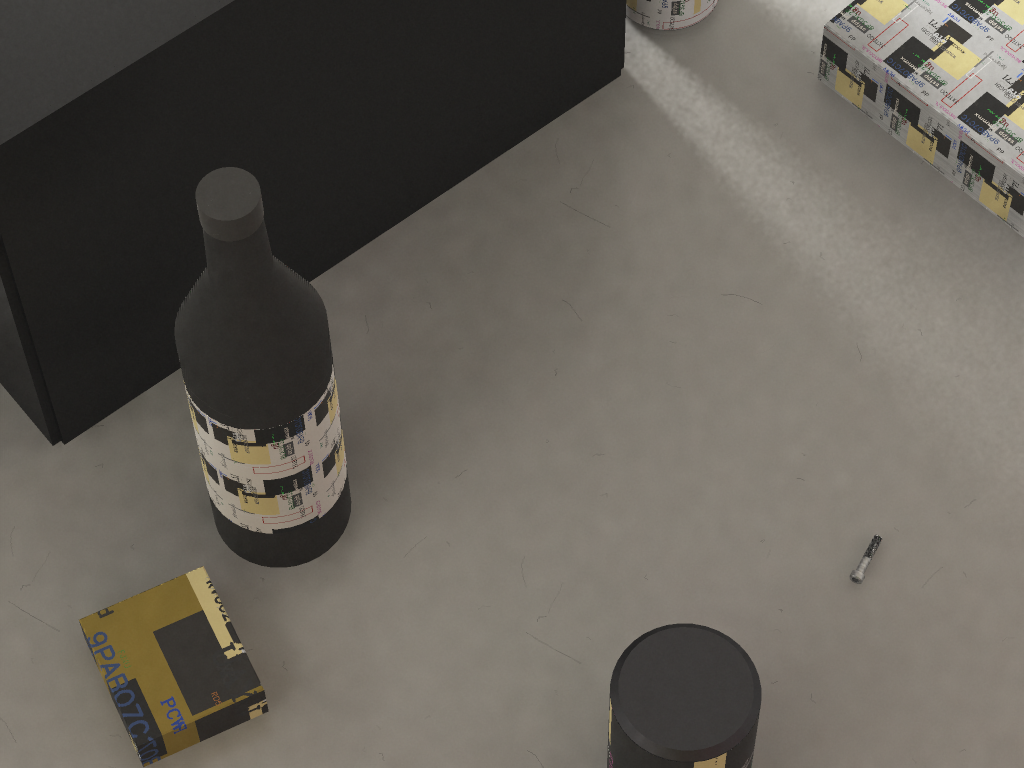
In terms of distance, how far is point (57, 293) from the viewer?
1466 mm

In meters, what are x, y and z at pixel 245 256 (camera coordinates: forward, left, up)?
(1.317, 0.124, 0.059)

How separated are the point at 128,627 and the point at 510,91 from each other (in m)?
0.386

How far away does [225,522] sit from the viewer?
151.4 cm

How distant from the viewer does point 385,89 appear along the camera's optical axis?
60.57 inches

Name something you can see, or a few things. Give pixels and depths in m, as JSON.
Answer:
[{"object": "box", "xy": [174, 666], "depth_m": 1.474}, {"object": "bolt", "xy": [865, 560], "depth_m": 1.526}]

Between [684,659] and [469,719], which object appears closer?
[684,659]

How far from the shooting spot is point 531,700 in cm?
149.3

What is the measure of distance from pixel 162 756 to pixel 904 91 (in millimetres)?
571

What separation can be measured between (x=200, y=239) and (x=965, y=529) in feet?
1.459

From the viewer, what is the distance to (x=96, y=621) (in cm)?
148.8

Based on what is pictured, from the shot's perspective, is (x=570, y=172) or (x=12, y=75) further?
(x=570, y=172)

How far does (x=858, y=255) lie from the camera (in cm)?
163.5

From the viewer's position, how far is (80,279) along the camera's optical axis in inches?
57.92

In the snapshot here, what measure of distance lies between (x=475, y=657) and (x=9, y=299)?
31.0 centimetres

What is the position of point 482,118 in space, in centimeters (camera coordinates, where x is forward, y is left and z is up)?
(163.0, 1.7, 15.3)

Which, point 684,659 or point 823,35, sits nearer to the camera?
point 684,659

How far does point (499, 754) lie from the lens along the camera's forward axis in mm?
1477
